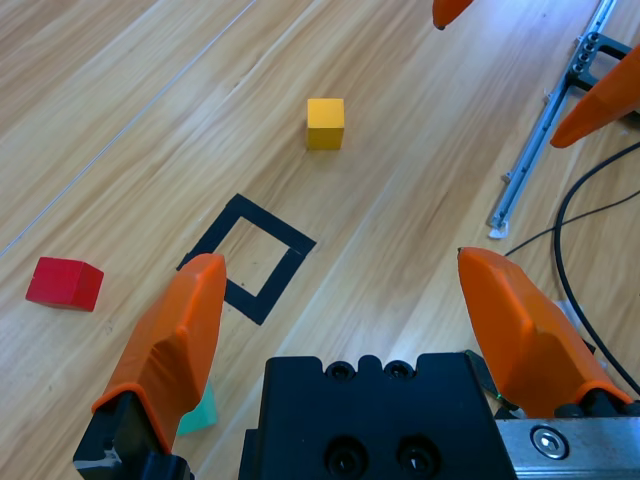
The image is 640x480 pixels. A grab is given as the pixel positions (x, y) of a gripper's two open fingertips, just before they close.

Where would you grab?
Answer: [[298, 130], [350, 131]]

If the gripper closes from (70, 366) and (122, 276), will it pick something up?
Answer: No

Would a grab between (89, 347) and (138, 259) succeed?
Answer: No

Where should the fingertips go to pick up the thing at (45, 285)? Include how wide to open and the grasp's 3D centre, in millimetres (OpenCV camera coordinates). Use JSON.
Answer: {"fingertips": [[63, 249], [83, 328]], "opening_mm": 84, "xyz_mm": [-234, 43, 370]}

